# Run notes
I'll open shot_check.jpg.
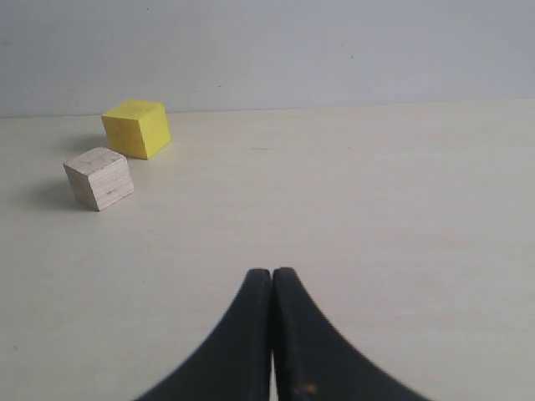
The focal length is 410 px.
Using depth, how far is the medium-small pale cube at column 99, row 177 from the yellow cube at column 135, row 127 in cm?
As the crow flies, the medium-small pale cube at column 99, row 177 to the yellow cube at column 135, row 127 is 11.1 centimetres.
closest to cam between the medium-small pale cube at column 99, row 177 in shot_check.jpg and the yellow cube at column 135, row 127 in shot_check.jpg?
Of the medium-small pale cube at column 99, row 177 in shot_check.jpg and the yellow cube at column 135, row 127 in shot_check.jpg, the lower depth value goes to the medium-small pale cube.
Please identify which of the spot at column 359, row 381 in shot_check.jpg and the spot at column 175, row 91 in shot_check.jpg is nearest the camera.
Looking at the spot at column 359, row 381 in shot_check.jpg and the spot at column 175, row 91 in shot_check.jpg, what sits nearer the lens is the spot at column 359, row 381 in shot_check.jpg.
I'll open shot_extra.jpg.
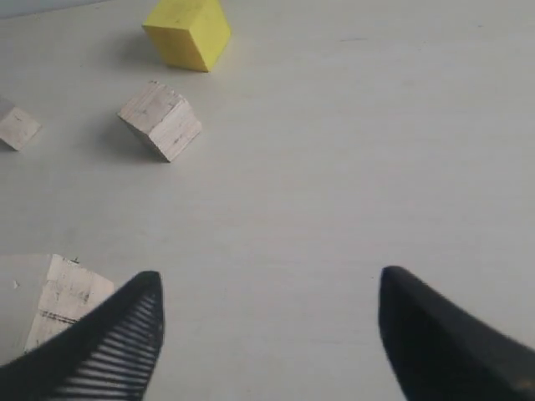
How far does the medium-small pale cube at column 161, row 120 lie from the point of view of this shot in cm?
From where the picture was taken, the medium-small pale cube at column 161, row 120 is about 37.3 centimetres away.
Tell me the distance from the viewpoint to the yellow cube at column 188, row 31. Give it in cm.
The estimated depth of the yellow cube at column 188, row 31 from the camera is 41.3 centimetres.
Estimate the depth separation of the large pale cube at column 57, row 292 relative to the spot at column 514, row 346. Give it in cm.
The distance from the camera to the large pale cube at column 57, row 292 exceeds that to the spot at column 514, row 346 by 21.5 centimetres.
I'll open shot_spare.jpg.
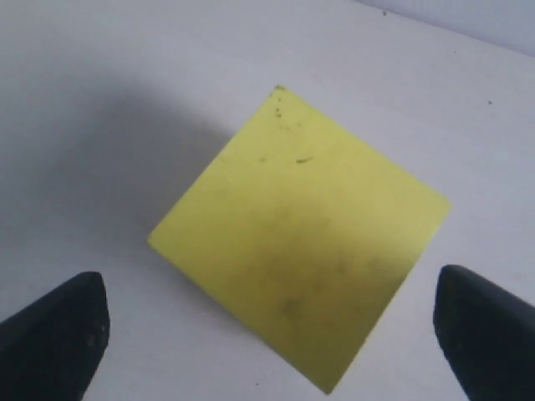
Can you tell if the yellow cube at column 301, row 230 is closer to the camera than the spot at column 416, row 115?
yes
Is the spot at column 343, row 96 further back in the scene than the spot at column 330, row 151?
yes
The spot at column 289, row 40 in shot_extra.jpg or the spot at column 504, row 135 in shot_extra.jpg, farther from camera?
Looking at the spot at column 289, row 40 in shot_extra.jpg and the spot at column 504, row 135 in shot_extra.jpg, the one further back is the spot at column 289, row 40 in shot_extra.jpg.
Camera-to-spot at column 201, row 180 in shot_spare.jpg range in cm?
From where the picture was taken, the spot at column 201, row 180 in shot_spare.jpg is about 11.0 centimetres away.
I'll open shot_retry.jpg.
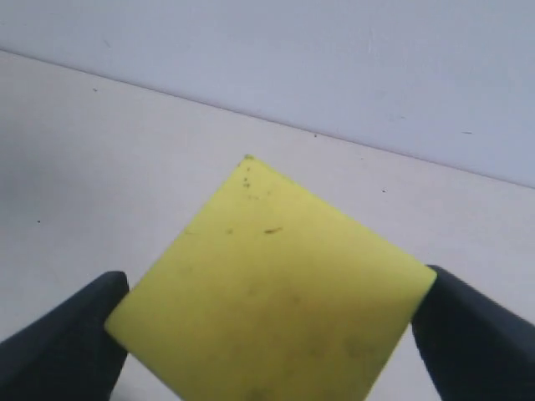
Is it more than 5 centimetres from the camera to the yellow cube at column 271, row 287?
yes
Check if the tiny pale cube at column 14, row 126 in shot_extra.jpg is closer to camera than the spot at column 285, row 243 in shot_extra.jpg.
no
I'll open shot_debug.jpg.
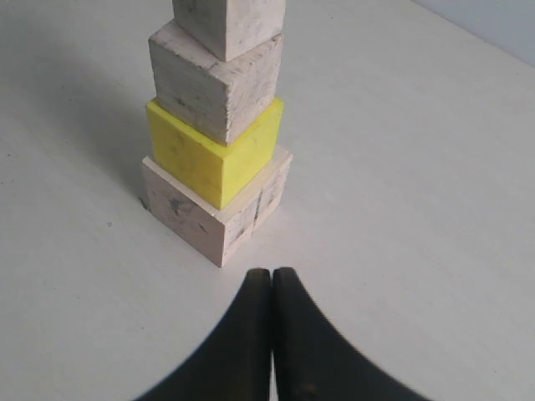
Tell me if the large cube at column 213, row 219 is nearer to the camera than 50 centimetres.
yes
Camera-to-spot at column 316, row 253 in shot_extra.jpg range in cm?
The camera sees the spot at column 316, row 253 in shot_extra.jpg at a depth of 32.6 centimetres.
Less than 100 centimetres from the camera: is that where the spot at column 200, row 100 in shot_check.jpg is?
yes
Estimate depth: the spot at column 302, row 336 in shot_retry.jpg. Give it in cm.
The distance from the camera to the spot at column 302, row 336 in shot_retry.jpg is 8.9 centimetres.
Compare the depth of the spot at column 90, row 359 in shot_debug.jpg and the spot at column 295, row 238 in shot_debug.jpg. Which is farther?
Given the spot at column 90, row 359 in shot_debug.jpg and the spot at column 295, row 238 in shot_debug.jpg, the farther one from the lens is the spot at column 295, row 238 in shot_debug.jpg.
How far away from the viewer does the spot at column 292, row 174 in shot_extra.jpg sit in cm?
Seen from the camera, the spot at column 292, row 174 in shot_extra.jpg lies at a depth of 36.8 centimetres.
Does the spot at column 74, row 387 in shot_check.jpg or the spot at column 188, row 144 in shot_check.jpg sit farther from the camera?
Seen from the camera, of the spot at column 74, row 387 in shot_check.jpg and the spot at column 188, row 144 in shot_check.jpg the further one is the spot at column 188, row 144 in shot_check.jpg.
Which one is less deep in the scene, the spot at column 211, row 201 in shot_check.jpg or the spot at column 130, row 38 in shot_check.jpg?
Of the spot at column 211, row 201 in shot_check.jpg and the spot at column 130, row 38 in shot_check.jpg, the shallower in depth is the spot at column 211, row 201 in shot_check.jpg.
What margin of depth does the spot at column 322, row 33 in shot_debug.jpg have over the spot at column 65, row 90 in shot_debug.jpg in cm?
Behind the spot at column 65, row 90 in shot_debug.jpg, at a greater camera distance, sits the spot at column 322, row 33 in shot_debug.jpg, by 10.8 centimetres.
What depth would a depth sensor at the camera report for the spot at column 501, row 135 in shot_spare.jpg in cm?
Judging by eye, the spot at column 501, row 135 in shot_spare.jpg is 18.2 centimetres from the camera.
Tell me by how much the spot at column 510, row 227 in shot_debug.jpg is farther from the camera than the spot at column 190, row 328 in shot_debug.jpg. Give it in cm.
Measured from the camera, the spot at column 510, row 227 in shot_debug.jpg sits behind the spot at column 190, row 328 in shot_debug.jpg by 8.8 centimetres.
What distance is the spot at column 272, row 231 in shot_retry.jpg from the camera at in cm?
The camera sees the spot at column 272, row 231 in shot_retry.jpg at a depth of 10.0 centimetres.
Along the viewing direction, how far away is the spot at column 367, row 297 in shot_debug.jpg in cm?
The spot at column 367, row 297 in shot_debug.jpg lies at roughly 33.9 centimetres from the camera.
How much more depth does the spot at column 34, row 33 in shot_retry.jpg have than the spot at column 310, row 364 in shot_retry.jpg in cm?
The camera's distance to the spot at column 34, row 33 in shot_retry.jpg is greater than its distance to the spot at column 310, row 364 in shot_retry.jpg by 23.5 centimetres.
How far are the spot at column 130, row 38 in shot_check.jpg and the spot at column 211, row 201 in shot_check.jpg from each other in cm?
A string stretched from the spot at column 130, row 38 in shot_check.jpg to the spot at column 211, row 201 in shot_check.jpg would measure 32.9 centimetres.
